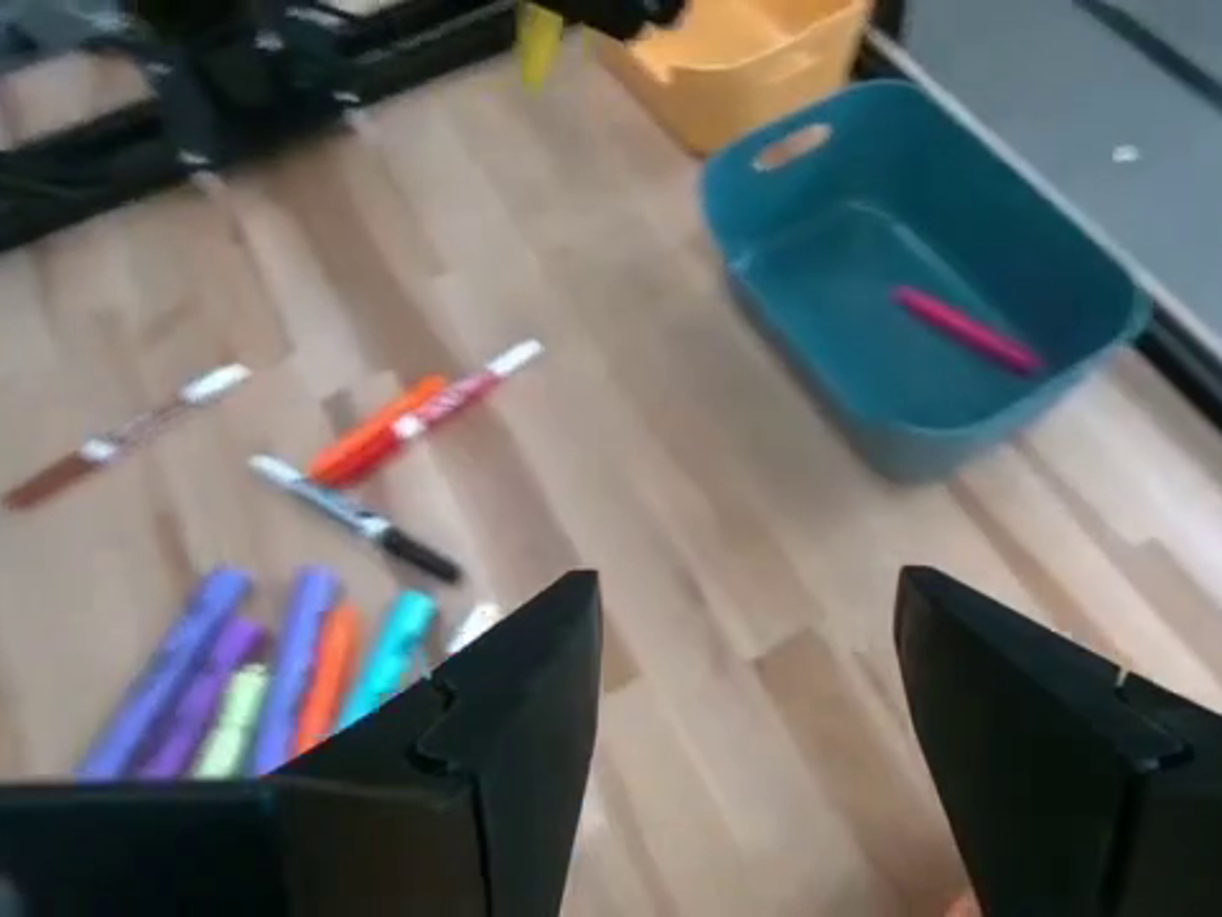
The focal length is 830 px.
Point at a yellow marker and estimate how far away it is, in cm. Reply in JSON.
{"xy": [225, 747], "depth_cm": 36.6}
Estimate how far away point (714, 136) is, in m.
0.520
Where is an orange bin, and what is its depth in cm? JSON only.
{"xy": [724, 72], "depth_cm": 46.7}
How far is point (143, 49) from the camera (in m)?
0.580
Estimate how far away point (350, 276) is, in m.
0.512
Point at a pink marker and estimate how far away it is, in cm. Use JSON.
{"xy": [922, 304], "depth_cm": 46.7}
